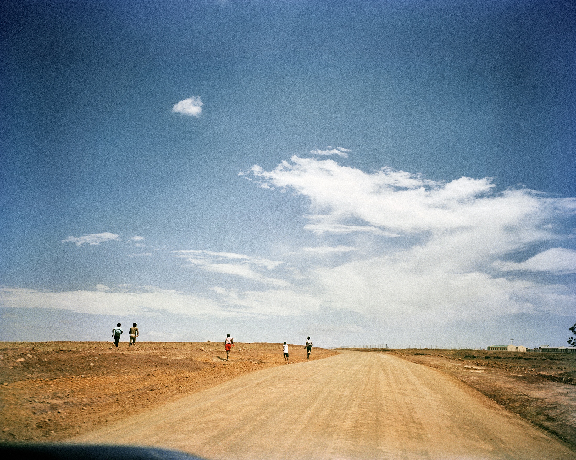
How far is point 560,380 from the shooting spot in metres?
18.6

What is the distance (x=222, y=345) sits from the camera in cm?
4806

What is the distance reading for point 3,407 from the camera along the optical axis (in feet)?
31.7

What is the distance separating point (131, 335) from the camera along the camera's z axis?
28.0 metres

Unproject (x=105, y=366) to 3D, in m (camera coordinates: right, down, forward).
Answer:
(-7.63, 5.67, 15.87)

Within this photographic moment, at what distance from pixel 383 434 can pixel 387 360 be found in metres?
26.5

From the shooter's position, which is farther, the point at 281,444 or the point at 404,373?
the point at 404,373

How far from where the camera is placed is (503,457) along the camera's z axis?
25.1 ft

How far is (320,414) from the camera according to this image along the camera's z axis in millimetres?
9945

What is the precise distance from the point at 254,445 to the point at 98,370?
33.9ft

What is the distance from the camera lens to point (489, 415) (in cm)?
1173

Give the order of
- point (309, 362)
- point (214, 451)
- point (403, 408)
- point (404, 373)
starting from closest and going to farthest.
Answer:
point (214, 451), point (403, 408), point (404, 373), point (309, 362)

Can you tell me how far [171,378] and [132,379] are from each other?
7.07 ft

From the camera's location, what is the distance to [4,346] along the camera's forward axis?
96.1 ft

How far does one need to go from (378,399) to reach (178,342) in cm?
4568

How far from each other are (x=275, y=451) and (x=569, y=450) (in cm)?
711

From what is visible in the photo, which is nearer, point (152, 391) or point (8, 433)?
point (8, 433)

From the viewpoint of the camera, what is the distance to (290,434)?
8.21 m

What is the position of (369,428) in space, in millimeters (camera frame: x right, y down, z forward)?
(1899, 4595, 8828)

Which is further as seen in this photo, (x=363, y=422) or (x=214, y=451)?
(x=363, y=422)

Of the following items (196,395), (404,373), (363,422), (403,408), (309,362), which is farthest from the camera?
(309,362)

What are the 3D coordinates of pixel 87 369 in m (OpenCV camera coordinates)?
(-7.81, 5.44, 14.83)

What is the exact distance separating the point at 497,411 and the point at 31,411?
554 inches
